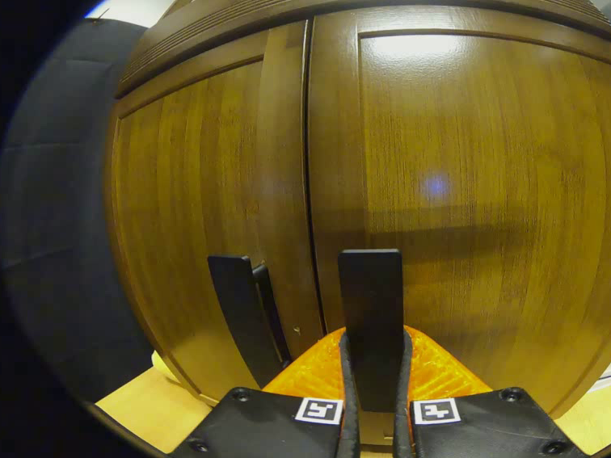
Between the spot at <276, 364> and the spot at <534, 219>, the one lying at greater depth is the spot at <276, 364>.
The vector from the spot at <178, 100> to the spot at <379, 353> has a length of 0.248 m.
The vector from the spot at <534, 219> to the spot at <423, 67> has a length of 0.118 m.
